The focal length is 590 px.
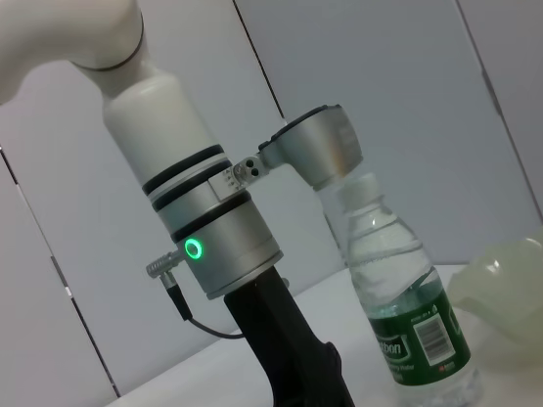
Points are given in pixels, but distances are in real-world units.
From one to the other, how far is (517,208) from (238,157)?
0.429 metres

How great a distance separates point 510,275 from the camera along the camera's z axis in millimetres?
528

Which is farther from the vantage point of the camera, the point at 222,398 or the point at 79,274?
the point at 79,274

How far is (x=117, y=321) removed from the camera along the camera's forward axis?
32.36 inches

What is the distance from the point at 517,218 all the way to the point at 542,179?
0.199ft

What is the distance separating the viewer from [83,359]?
800 millimetres

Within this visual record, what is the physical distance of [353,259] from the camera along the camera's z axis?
42.0cm

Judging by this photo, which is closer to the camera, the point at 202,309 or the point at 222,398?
the point at 222,398

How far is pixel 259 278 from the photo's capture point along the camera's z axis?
0.361m

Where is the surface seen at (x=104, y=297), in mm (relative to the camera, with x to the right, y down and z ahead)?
(-230, 130, 818)

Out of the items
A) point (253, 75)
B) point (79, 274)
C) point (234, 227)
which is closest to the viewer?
point (234, 227)

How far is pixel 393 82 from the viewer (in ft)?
2.307

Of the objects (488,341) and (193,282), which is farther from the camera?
(193,282)

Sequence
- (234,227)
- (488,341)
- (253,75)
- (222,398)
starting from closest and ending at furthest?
(234,227)
(488,341)
(222,398)
(253,75)

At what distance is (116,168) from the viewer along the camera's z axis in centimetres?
84.1

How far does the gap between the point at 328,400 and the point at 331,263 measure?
0.602 meters

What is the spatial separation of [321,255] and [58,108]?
449mm

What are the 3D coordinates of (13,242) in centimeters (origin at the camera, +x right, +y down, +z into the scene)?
(-33.8, 5.1, 78.2)

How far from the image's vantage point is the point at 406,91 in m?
0.692

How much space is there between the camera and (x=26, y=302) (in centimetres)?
78.0

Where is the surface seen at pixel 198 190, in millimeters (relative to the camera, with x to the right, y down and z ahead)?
(-45, -8, 360)

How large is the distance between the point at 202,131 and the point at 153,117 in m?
0.032

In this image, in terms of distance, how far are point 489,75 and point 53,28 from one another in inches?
16.38
